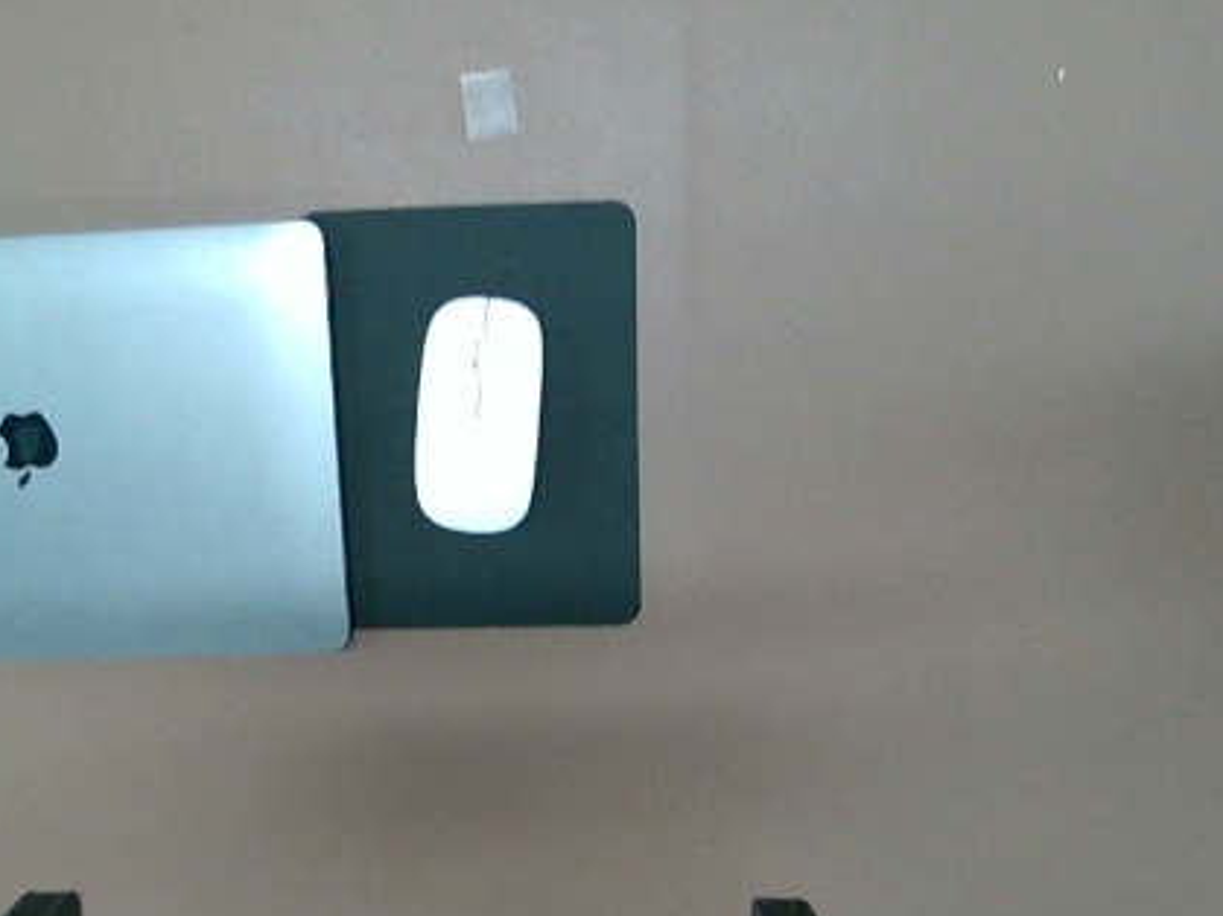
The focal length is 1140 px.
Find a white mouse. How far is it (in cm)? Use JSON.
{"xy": [485, 351], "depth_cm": 54.3}
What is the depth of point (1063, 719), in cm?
56.2
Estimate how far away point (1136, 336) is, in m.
0.534
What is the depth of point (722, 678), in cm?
56.8
